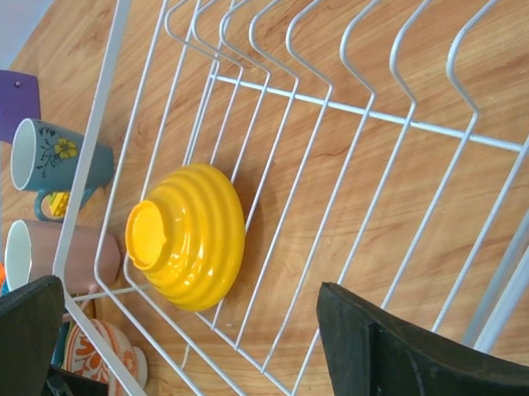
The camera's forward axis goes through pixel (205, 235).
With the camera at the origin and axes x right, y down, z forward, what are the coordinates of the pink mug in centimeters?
[-17.5, 0.0, 43.8]
